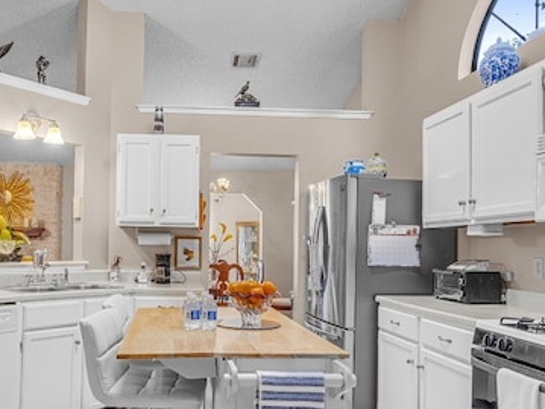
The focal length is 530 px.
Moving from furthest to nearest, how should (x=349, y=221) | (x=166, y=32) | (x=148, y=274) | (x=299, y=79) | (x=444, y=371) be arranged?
1. (x=299, y=79)
2. (x=166, y=32)
3. (x=148, y=274)
4. (x=349, y=221)
5. (x=444, y=371)

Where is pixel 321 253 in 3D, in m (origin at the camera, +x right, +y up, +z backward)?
(0.36, -0.38, -4.19)

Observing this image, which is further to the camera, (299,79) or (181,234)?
(299,79)

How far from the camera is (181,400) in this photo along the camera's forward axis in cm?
197

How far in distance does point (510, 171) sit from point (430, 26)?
233 cm

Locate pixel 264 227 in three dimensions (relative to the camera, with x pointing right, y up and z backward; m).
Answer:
(-0.17, -0.43, -10.00)

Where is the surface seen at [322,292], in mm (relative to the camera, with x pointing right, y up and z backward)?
(370, -679, -4154)

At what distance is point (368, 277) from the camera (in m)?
3.86

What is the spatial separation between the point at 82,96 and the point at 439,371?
350 centimetres

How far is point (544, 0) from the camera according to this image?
12.3ft

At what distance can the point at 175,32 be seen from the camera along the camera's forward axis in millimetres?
5480

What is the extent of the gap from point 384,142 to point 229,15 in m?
1.95

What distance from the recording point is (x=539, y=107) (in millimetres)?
2804

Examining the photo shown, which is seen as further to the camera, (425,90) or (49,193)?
(49,193)

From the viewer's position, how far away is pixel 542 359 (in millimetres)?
2102

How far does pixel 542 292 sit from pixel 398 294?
883 millimetres

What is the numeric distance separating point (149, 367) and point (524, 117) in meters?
2.22

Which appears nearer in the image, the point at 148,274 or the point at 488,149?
the point at 488,149

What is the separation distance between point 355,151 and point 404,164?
0.47 metres

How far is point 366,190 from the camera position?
3.93 m

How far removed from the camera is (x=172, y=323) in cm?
232

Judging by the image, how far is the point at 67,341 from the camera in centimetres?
336

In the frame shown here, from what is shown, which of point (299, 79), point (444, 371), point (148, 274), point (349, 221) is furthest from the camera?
point (299, 79)
